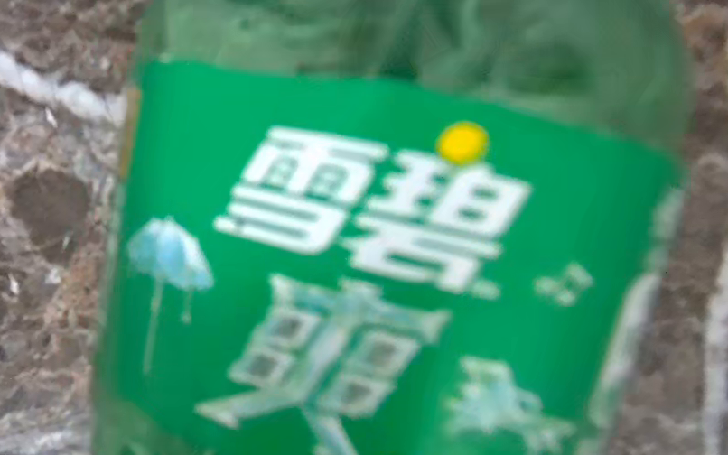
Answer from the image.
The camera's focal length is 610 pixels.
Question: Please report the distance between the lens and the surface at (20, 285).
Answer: 10.8 cm.

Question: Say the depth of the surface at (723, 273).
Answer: 11.1 cm.

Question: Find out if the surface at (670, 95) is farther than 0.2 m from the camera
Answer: No.

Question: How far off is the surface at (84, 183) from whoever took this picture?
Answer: 10.7 cm.

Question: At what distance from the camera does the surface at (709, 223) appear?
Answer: 11.1 cm.

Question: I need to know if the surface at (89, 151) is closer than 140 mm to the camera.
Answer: Yes.

